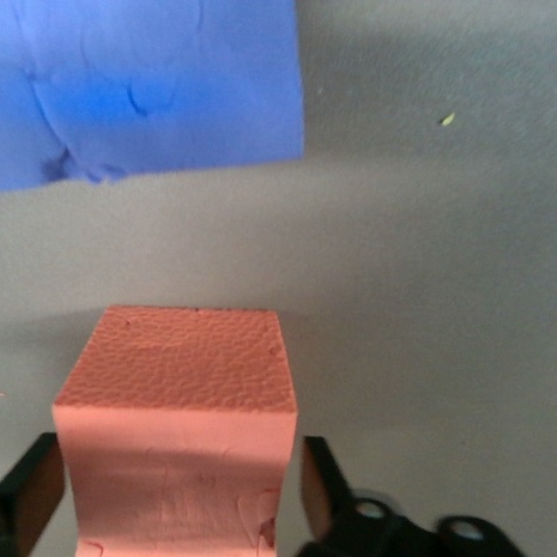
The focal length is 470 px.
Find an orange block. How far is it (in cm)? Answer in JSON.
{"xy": [175, 406], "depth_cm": 11.1}
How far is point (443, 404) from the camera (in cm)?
17.7
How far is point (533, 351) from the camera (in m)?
0.167
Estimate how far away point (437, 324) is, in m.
0.164
